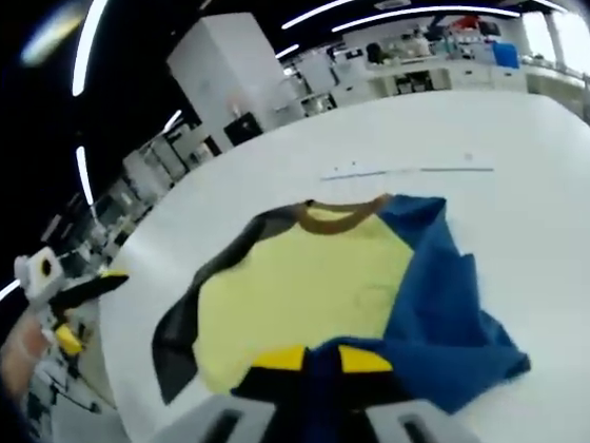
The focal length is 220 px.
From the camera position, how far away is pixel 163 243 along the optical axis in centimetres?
63.5

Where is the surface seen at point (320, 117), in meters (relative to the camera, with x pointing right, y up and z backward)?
(0.098, 0.434, -0.852)

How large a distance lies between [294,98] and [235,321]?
102.75 inches

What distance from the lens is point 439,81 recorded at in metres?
2.816

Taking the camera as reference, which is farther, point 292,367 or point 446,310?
point 446,310

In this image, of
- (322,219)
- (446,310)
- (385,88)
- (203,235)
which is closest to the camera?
(446,310)

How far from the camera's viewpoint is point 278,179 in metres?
0.505

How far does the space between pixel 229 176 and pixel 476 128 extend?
2.470ft

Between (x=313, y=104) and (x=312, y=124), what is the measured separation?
229.0cm

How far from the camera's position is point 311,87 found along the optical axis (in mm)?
2061

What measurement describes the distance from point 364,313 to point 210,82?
123.83 inches

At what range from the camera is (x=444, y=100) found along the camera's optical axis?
1.612 ft

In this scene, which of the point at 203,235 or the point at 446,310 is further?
the point at 203,235

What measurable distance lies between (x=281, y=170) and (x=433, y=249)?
442 mm

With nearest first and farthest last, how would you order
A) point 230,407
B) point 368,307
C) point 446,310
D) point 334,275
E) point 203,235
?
point 230,407 < point 446,310 < point 368,307 < point 334,275 < point 203,235

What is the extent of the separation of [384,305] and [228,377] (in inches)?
5.56

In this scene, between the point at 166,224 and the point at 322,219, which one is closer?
the point at 322,219

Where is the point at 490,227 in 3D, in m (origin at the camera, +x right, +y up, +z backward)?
(0.202, 0.000, -0.166)

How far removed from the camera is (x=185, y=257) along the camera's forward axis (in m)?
0.450

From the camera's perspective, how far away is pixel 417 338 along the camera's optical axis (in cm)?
10.8

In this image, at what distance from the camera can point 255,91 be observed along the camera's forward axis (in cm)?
238.3

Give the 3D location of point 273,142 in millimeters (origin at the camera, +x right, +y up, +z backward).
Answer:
(-90, 312, -846)

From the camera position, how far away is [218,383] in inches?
5.42
